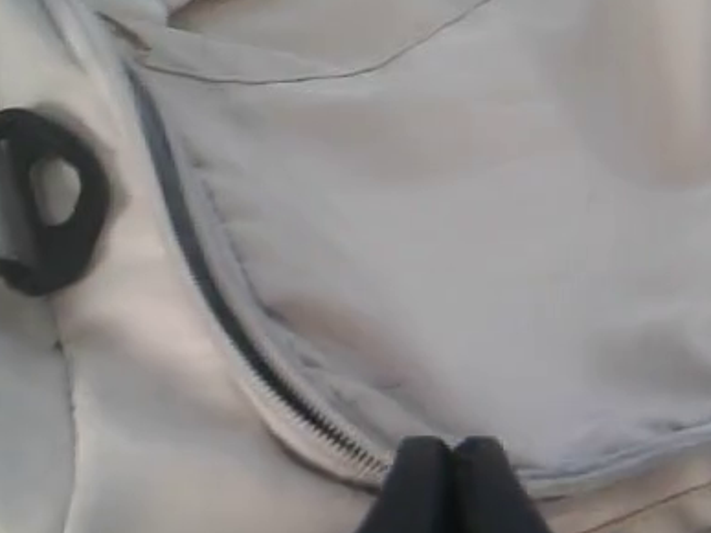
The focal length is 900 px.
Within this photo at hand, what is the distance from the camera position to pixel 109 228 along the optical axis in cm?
23.7

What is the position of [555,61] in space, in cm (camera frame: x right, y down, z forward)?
(8.8, -9.0, 39.2)

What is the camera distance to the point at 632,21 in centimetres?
37.6

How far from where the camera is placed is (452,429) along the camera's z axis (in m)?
0.322

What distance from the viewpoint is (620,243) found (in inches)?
14.21

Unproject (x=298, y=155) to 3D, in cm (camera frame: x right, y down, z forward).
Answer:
(-2.2, -4.4, 35.9)

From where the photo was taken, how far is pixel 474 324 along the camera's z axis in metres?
0.349

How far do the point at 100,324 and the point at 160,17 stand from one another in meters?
0.186

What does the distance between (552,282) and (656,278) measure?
4.1cm

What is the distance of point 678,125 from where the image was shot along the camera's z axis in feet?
1.224

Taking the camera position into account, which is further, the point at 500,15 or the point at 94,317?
the point at 500,15

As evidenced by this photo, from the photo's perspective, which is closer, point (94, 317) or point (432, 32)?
point (94, 317)

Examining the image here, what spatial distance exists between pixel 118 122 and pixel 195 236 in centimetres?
3.8

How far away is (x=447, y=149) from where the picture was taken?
0.381m

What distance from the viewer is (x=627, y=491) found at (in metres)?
0.243

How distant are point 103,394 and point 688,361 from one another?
20.7cm

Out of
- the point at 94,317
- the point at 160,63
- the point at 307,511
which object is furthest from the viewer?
the point at 160,63

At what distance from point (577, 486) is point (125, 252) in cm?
13.2

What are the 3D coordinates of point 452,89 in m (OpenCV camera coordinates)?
(0.042, -0.076, 0.385)

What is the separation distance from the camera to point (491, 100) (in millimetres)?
386

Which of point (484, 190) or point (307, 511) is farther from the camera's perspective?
point (484, 190)

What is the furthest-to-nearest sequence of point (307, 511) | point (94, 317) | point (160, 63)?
point (160, 63)
point (94, 317)
point (307, 511)

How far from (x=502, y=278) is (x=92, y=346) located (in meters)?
0.183
